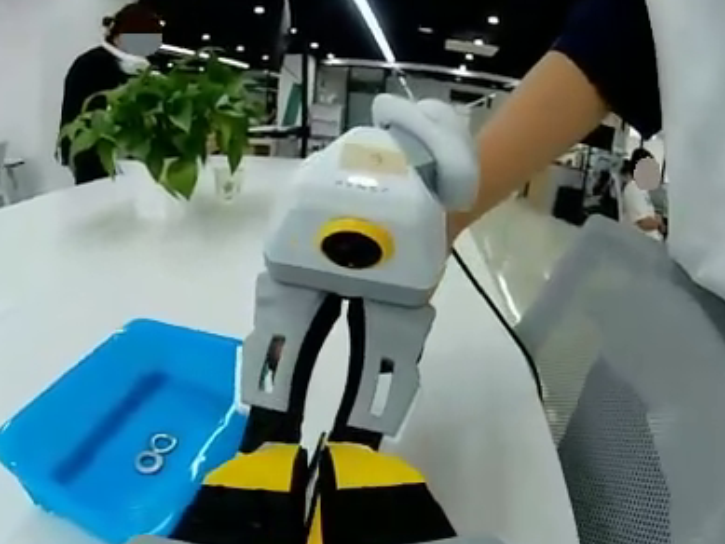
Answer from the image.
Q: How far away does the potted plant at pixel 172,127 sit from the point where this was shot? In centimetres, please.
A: approximately 58.1 cm
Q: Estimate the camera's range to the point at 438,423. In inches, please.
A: approximately 11.1 in
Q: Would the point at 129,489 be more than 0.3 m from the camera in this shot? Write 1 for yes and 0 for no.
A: 0
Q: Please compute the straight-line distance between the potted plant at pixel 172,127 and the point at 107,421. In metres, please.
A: approximately 0.526 m
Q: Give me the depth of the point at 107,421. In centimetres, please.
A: approximately 22.1 cm
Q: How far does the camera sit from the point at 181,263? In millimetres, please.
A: approximately 512 mm
